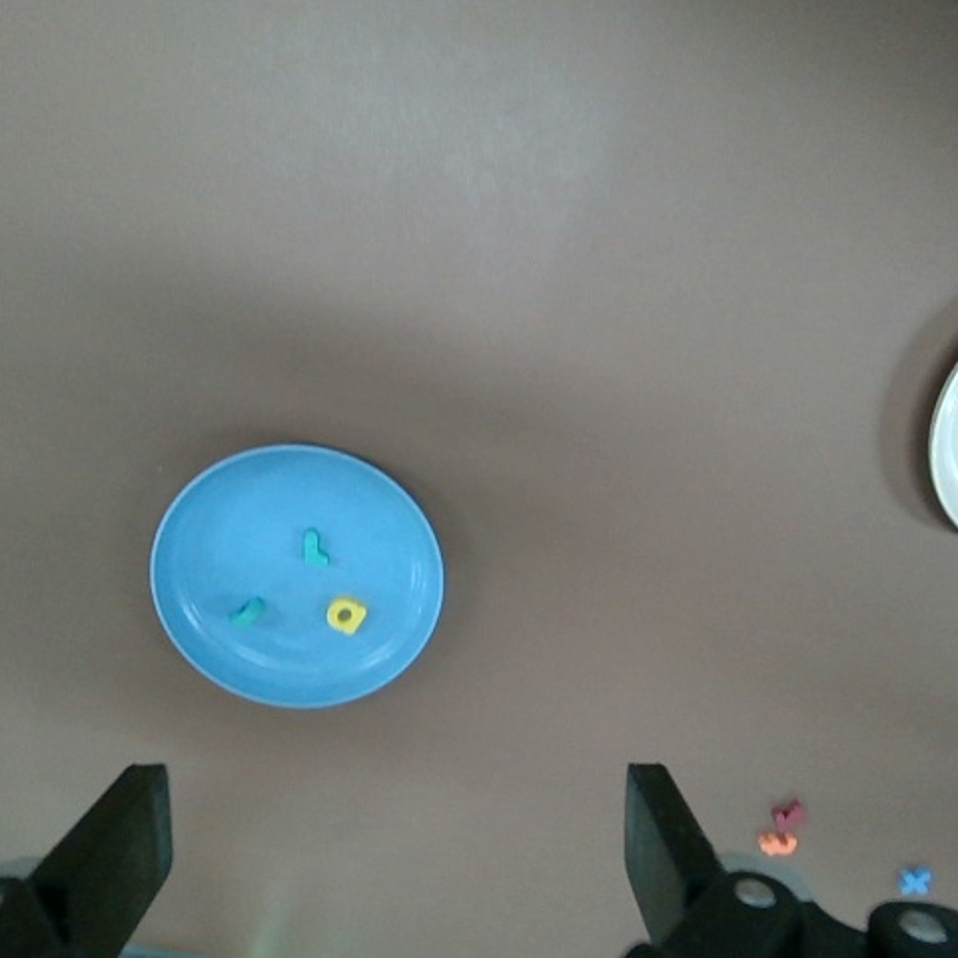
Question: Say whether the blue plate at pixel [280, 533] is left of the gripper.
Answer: Yes

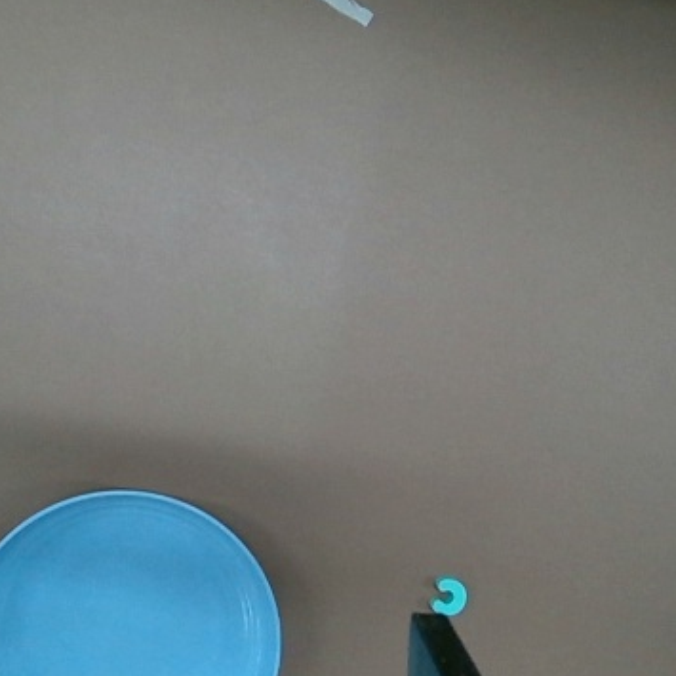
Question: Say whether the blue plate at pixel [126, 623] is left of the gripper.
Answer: Yes

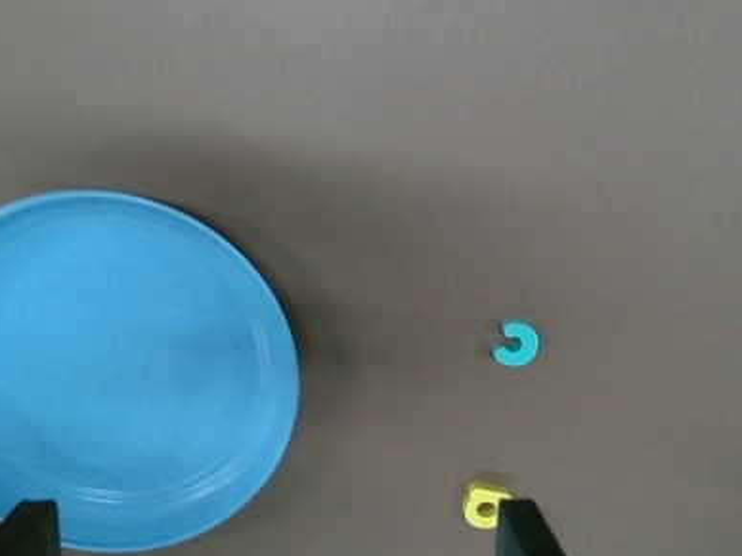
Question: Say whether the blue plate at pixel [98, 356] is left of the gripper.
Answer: Yes

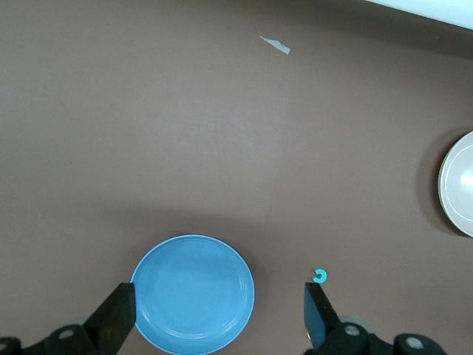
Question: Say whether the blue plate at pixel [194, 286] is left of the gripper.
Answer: Yes

